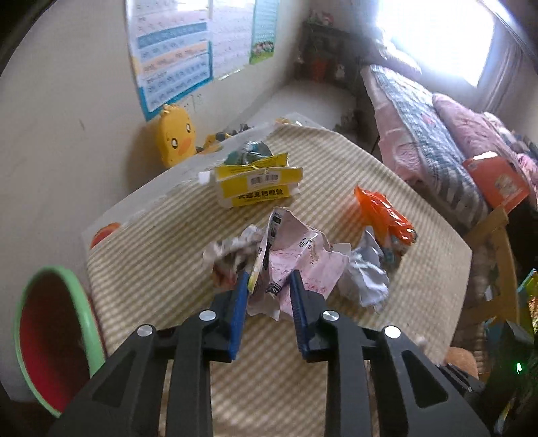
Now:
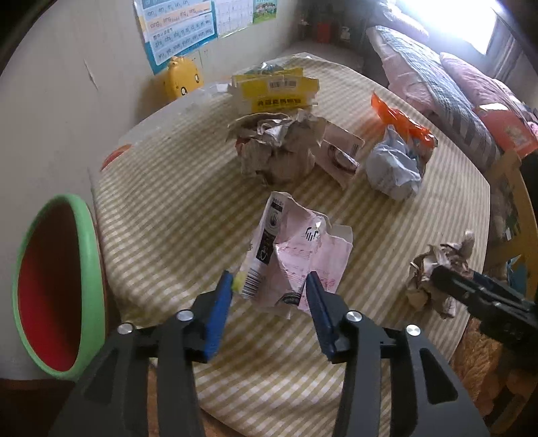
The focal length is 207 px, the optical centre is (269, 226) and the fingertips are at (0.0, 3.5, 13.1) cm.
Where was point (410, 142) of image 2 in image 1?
[388, 240]
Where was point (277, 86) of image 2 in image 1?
[258, 182]
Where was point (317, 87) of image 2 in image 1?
[300, 177]
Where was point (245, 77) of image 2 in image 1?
[226, 172]
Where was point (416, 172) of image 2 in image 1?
[384, 284]
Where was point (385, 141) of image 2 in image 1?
[361, 248]
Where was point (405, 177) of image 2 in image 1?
[370, 296]
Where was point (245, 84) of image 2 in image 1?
[226, 182]
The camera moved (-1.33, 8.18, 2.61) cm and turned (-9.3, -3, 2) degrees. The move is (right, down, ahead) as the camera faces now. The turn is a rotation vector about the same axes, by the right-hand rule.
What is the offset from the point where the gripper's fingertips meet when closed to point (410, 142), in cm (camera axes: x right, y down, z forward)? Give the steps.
In image 1: (388, 240)
Lens distortion: too large to triangulate
Depth by eye ≈ 20.1 cm
Right of the camera ≈ 17.9 cm
Down from the camera ≈ -10.7 cm
Offset = (right, down, depth) − fingertips = (17.9, -10.7, 20.1) − (0.0, 3.5, 13.1) = (17.9, -14.2, 7.0) cm
If I closed now, would that point be between the fingertips? no
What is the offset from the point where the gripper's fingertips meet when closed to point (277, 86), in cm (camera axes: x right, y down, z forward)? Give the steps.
In image 1: (258, 182)
Lens distortion: too large to triangulate
Depth by eye ≈ 22.0 cm
Right of the camera ≈ 1.0 cm
Down from the camera ≈ -17.8 cm
Offset = (right, down, depth) − fingertips = (1.0, -17.8, 22.0) − (0.0, 3.5, 13.1) = (1.0, -21.3, 8.9) cm
If I closed now, would that point be between the fingertips? no
